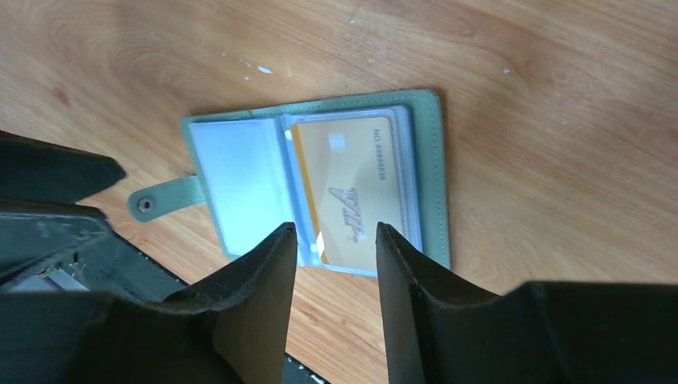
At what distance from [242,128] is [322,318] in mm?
144

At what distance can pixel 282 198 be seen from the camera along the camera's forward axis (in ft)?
0.65

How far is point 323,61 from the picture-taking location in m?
0.17

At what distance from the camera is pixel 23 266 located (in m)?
0.13

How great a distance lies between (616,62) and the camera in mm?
119

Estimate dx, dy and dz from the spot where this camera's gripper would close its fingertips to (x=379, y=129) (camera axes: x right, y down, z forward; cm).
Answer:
(2.1, -4.6, 0.9)

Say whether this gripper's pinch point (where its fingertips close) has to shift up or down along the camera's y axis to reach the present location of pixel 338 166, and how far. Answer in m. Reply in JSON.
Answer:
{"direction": "up", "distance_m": 0.030}

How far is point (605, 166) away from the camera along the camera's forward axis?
13.3 centimetres

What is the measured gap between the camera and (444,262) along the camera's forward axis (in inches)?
7.03

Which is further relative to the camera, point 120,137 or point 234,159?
point 120,137

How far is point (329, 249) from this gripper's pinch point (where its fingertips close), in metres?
0.05

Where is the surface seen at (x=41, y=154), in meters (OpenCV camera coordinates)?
(-0.130, -0.016, 0.150)

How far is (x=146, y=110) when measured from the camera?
0.23 meters

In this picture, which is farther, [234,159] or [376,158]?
[234,159]

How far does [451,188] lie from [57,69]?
293 millimetres

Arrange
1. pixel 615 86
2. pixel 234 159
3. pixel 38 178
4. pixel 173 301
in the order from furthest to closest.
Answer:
pixel 234 159
pixel 38 178
pixel 615 86
pixel 173 301

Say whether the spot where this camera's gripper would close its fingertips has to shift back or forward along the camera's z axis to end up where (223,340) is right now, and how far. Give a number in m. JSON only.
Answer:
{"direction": "back", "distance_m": 0.092}

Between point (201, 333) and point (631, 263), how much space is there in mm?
174

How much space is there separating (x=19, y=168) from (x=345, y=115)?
147mm

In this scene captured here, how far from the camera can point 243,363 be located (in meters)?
0.07

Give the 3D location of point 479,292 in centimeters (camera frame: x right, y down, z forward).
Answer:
(3.2, 2.2, 7.5)

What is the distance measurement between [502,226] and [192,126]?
0.18 metres

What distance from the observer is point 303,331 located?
0.26m

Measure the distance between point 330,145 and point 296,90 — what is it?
35 mm

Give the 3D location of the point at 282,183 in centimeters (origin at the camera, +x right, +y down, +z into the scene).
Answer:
(-3.0, -0.4, 19.4)

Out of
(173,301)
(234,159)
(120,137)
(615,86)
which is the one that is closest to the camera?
(173,301)
